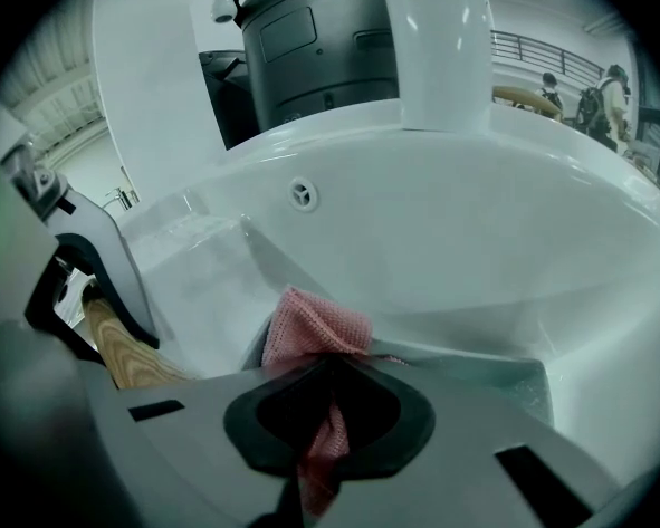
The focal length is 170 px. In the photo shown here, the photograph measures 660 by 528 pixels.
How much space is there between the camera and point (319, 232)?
133 mm

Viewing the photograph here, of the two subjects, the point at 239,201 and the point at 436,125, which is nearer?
the point at 436,125

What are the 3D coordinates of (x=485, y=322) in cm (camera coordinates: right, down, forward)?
(10.7, 4.0, 8.7)

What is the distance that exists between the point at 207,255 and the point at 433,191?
0.675ft

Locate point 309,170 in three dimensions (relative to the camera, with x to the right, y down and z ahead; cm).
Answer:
(-1.4, -6.5, 10.8)

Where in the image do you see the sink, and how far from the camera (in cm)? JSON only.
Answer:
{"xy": [461, 200], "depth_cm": 6.7}

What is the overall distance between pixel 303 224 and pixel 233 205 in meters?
0.110

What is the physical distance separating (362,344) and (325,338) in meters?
0.025

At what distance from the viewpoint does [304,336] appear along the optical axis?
106 millimetres

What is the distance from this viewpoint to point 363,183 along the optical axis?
9.3 cm

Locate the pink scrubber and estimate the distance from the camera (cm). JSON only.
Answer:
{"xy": [314, 325], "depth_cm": 10.6}

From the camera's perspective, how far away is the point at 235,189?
0.167 metres

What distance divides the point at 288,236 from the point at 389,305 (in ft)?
0.360

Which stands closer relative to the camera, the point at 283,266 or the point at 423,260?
the point at 423,260

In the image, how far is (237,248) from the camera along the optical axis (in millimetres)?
182

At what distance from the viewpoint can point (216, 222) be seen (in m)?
0.196

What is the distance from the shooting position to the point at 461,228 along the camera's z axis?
73 mm

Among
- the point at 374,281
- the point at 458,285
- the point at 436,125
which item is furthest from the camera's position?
the point at 374,281

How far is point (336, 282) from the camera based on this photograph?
152 mm
